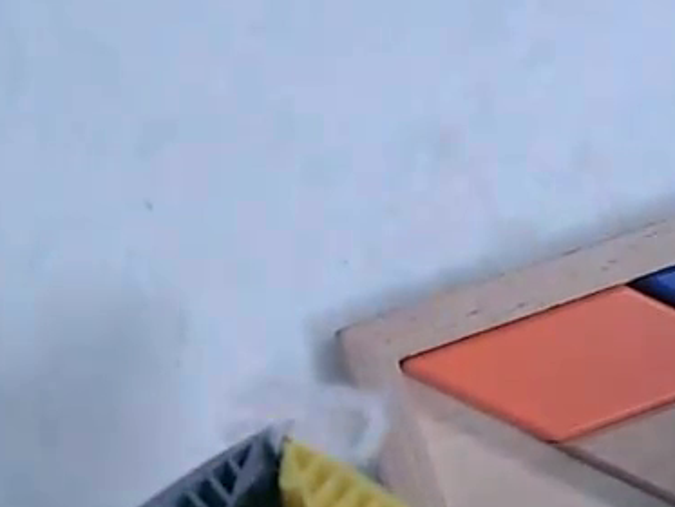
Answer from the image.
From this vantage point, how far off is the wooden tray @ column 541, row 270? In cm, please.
16.7 cm
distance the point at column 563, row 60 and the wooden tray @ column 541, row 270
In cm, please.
5.0 cm
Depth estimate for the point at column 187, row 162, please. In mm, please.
177 mm
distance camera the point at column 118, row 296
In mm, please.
171 mm
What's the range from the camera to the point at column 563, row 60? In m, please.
0.186 m
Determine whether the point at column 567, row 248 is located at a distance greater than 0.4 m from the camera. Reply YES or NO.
NO
